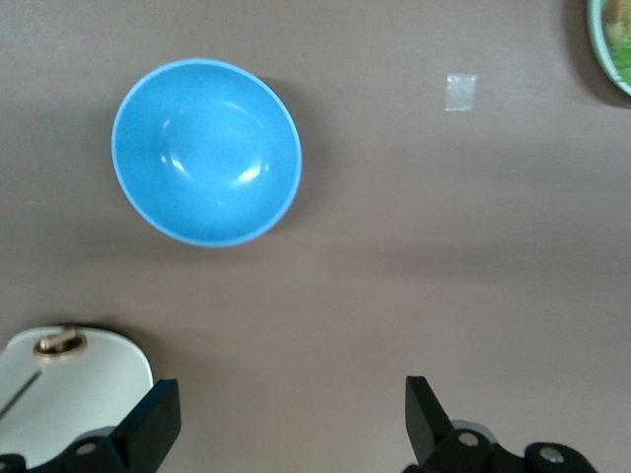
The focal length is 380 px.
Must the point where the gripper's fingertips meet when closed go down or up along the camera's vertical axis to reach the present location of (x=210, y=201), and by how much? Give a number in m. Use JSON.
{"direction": "up", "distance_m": 0.096}

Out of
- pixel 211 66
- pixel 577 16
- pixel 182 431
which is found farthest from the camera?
pixel 182 431

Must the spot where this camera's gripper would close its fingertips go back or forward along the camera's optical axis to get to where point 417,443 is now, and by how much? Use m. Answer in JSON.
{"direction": "back", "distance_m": 0.033}

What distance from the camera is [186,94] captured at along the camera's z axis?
11.36 inches

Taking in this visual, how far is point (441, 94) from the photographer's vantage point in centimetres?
32.7

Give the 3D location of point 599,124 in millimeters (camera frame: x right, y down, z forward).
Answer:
(258, -106, 347)

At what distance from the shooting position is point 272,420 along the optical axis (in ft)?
1.43

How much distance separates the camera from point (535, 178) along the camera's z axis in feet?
1.18

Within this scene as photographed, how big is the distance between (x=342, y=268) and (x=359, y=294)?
34mm

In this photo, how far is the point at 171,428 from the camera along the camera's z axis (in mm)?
142

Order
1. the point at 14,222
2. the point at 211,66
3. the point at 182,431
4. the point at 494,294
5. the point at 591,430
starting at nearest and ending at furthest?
1. the point at 211,66
2. the point at 14,222
3. the point at 494,294
4. the point at 182,431
5. the point at 591,430

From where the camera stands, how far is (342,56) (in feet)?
1.02

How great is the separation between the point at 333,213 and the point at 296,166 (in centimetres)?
8.2

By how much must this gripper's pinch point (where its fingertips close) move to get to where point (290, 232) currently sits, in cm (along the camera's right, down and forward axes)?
(-1.6, -7.0, 19.6)

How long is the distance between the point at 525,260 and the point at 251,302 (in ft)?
0.93

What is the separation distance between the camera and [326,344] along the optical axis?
40.6 cm

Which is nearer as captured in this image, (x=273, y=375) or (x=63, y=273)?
(x=63, y=273)

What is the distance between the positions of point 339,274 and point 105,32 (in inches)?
11.10

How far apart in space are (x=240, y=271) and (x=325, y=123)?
0.16 m

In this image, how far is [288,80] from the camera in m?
0.32

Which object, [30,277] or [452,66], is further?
[30,277]

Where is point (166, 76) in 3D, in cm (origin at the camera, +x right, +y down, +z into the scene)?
(-10.5, -11.4, 26.2)

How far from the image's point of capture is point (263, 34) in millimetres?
302

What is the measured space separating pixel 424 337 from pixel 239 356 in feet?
0.65

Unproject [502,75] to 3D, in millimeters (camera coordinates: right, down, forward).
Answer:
(158, -142, 325)

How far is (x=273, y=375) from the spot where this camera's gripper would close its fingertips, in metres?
0.27

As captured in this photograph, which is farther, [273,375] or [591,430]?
[591,430]
